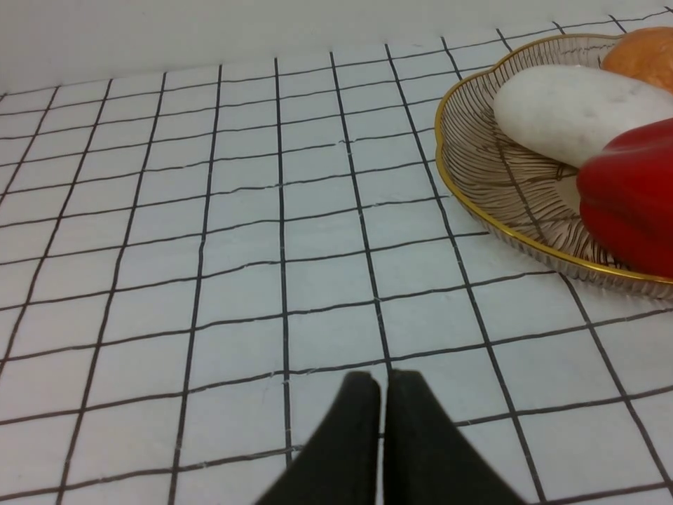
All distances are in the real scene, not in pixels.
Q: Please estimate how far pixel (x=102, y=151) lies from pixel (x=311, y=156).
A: 6.4 inches
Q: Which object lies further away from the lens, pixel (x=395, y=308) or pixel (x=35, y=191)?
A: pixel (x=35, y=191)
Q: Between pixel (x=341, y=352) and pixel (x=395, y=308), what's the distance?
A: 1.5 inches
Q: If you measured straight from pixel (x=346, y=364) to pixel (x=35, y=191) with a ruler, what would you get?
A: 11.0 inches
